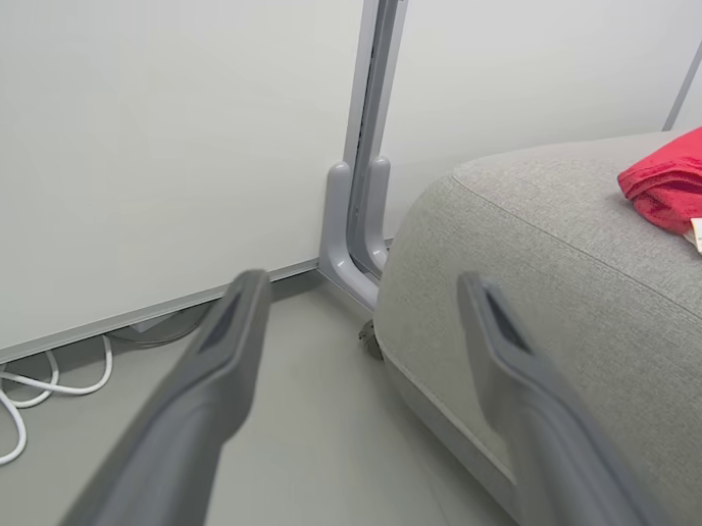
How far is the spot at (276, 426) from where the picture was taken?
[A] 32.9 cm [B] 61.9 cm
[B]
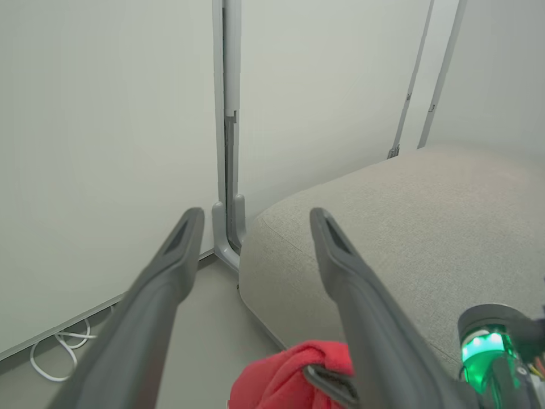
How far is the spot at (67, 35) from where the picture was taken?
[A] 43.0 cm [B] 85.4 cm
[A]
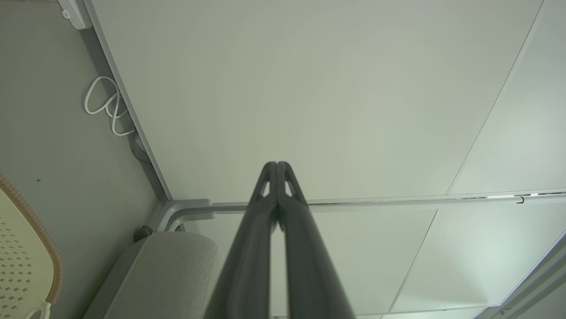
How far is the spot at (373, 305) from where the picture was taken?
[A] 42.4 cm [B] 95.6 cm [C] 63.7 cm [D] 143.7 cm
[D]
